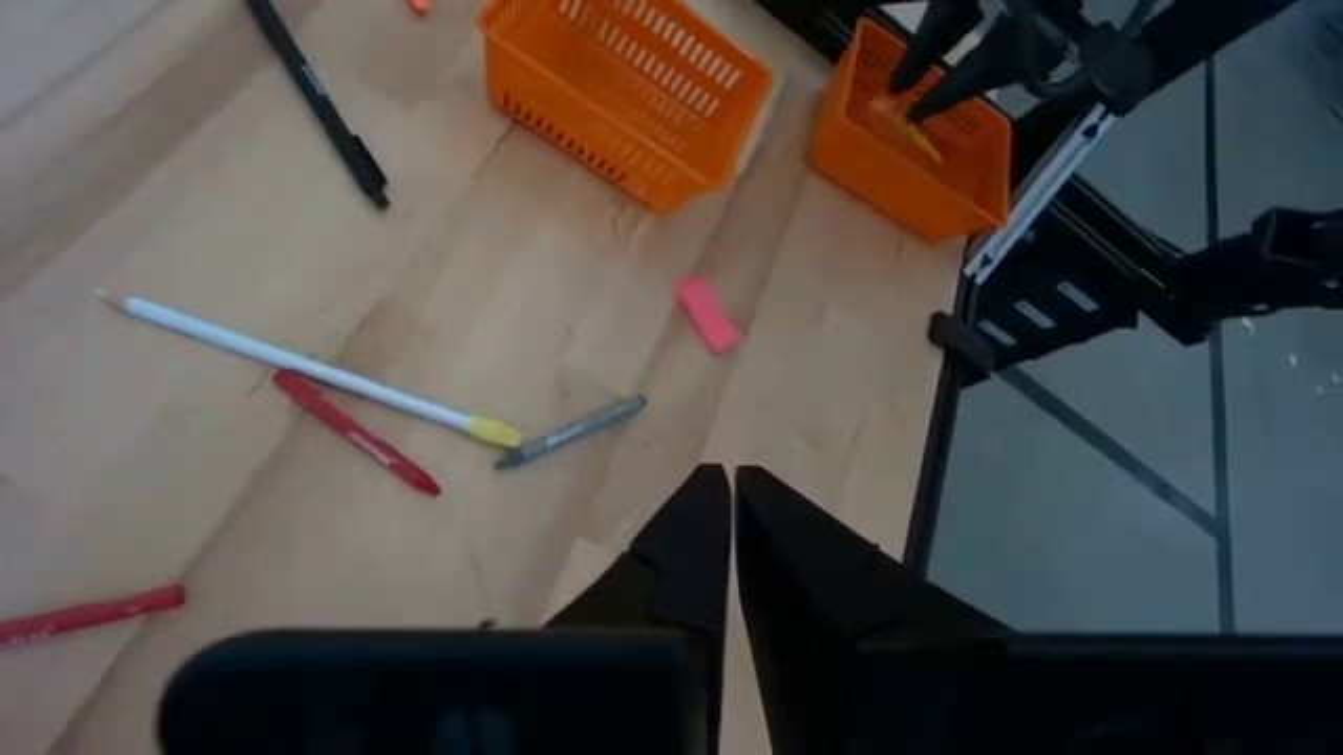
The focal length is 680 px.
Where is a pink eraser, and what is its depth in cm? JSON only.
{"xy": [706, 315], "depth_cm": 41.1}
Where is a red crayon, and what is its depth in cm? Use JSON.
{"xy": [351, 428], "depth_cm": 30.4}
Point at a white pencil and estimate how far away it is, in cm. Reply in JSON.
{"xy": [315, 372], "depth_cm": 30.3}
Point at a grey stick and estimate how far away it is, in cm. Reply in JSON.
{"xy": [571, 428], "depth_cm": 35.2}
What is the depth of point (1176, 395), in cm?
220.1
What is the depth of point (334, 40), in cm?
36.2
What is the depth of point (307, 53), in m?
0.354
